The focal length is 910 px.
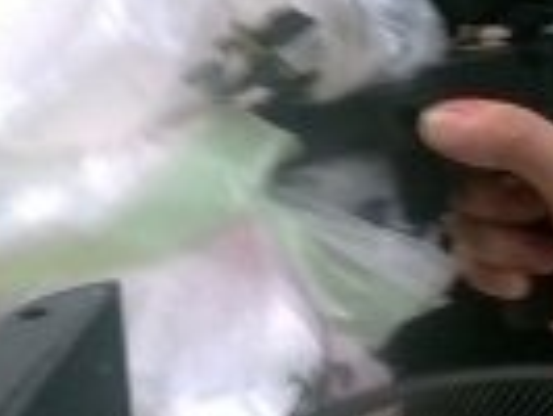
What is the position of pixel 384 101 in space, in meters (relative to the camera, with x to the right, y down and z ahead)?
(0.036, -0.035, 0.301)

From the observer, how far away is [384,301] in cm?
32.3

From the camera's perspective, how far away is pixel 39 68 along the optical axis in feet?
0.836

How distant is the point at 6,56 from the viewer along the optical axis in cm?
25.5

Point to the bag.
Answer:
[85, 93]

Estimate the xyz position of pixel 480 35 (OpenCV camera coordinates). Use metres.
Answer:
(0.069, -0.058, 0.304)

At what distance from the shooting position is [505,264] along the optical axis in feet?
1.052

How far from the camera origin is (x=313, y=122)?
30.5 centimetres

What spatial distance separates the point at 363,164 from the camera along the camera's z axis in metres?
0.317

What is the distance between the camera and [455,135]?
28.2 centimetres

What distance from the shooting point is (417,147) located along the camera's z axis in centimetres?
30.4
